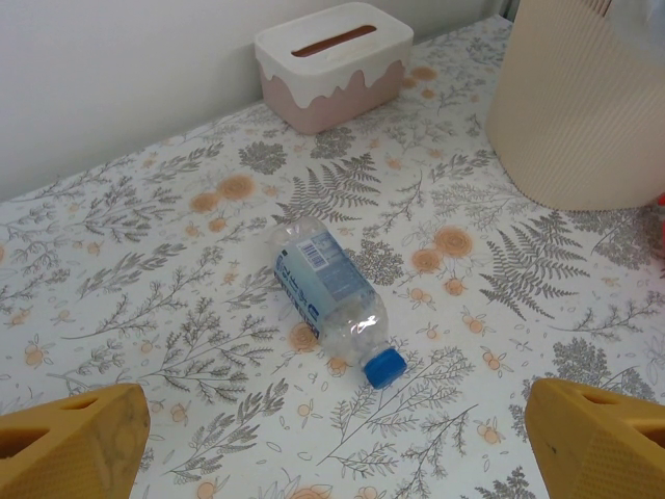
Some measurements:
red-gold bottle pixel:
Not in frame.
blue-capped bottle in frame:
Yes.
